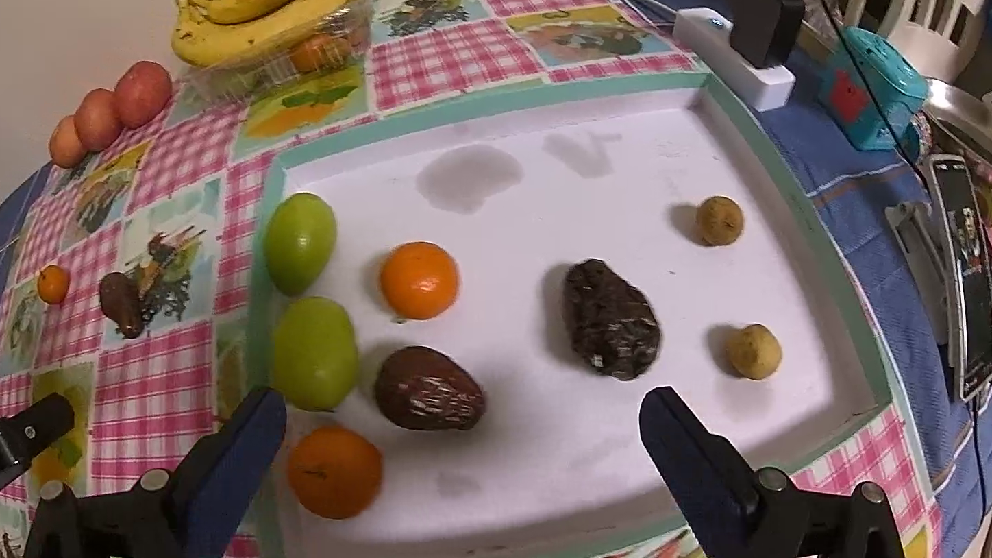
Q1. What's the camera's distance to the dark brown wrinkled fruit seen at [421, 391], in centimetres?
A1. 15.3

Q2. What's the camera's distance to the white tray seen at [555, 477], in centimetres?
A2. 15.4

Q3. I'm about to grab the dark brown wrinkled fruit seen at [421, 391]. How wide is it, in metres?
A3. 0.041

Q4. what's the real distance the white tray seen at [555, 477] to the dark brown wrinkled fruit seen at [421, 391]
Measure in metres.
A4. 0.066

